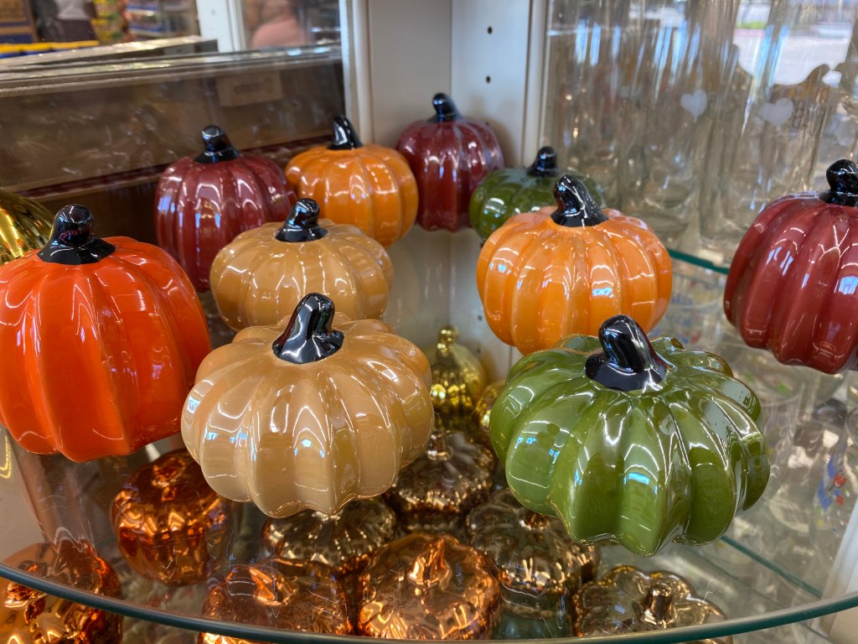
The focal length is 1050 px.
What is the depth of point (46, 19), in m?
0.62
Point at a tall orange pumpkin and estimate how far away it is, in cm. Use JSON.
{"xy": [570, 272], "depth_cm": 56.8}
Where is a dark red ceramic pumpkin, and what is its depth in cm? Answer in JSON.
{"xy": [215, 203], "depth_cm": 63.0}
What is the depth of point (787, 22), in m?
0.63
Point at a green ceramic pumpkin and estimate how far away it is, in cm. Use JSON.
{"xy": [631, 438], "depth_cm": 46.3}
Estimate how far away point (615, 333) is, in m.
0.47
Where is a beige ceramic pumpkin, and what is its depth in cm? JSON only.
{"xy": [309, 412], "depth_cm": 48.2}
